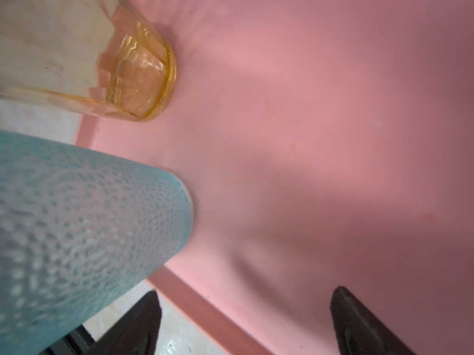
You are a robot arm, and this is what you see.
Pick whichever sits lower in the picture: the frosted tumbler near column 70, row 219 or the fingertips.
The fingertips.
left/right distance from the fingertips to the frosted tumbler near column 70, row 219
55mm left.
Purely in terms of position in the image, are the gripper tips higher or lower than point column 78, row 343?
Higher.
